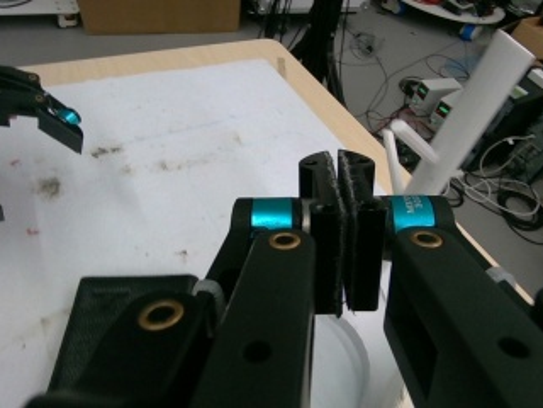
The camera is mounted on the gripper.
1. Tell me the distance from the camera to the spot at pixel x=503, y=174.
1.48 metres
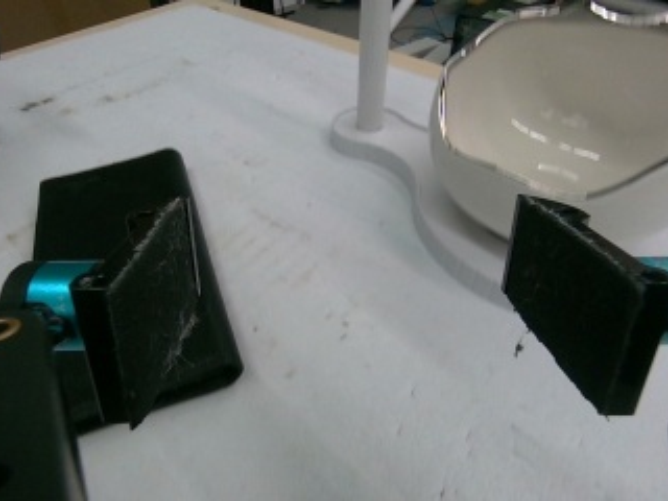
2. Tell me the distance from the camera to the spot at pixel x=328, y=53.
0.49 metres
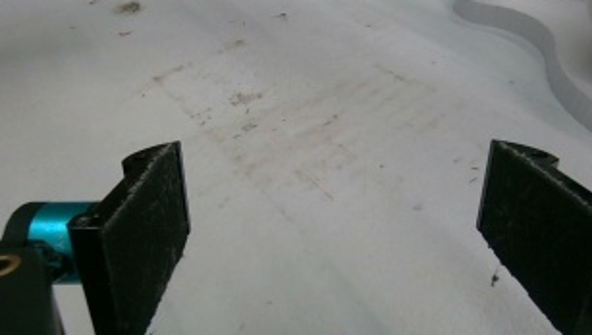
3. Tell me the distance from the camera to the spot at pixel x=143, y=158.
0.10 metres
